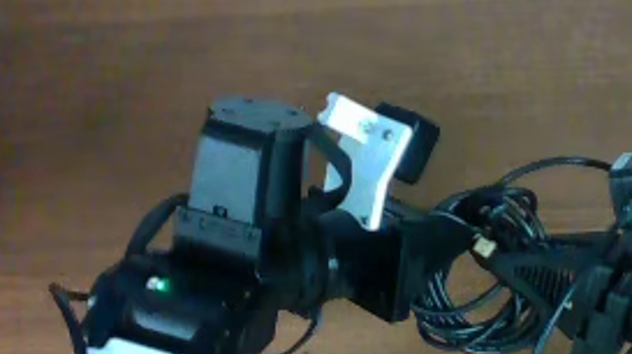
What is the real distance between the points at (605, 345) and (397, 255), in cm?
14.4
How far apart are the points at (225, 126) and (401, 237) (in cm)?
13.6
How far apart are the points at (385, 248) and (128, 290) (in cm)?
17.4
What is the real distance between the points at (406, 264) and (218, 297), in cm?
14.7
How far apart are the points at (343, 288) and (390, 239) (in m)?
0.042
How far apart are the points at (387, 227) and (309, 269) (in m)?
0.057
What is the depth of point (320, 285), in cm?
63.8
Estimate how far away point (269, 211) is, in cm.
58.9
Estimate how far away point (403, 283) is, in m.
0.653
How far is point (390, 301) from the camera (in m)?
0.660
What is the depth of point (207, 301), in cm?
53.1
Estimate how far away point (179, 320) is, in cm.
52.3
